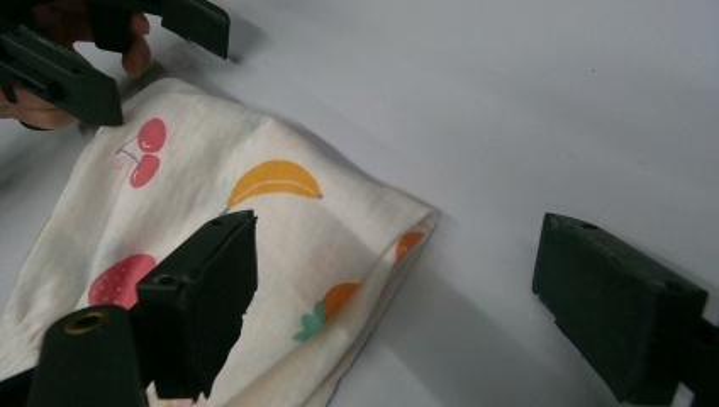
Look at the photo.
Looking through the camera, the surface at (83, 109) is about 15.0 cm away.
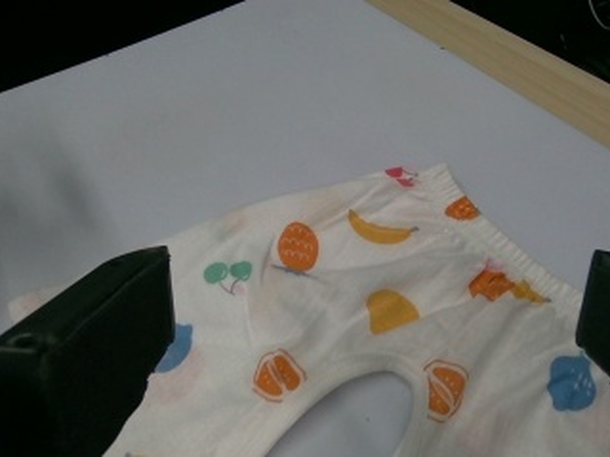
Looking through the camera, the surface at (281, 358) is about 20.8 cm away.
